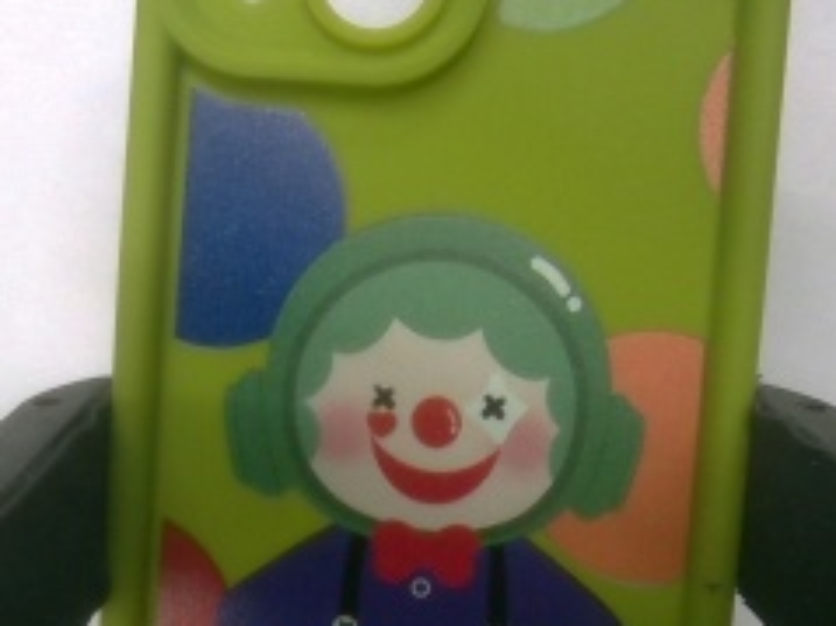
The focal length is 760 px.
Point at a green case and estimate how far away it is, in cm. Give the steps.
Pixel: (449, 204)
Endpoints: (120, 345), (753, 380)
Apparent span = √((753 − 120)² + (380 − 345)²) = 634 px
Physical span ≈ 6.8 cm
Distance from the camera = focal length × physical span ÷ apparent span = 760 × 6.8 ÷ 634 = 8.2 cm
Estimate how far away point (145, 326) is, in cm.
8.2
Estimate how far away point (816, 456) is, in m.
0.072
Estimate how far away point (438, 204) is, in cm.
8.0
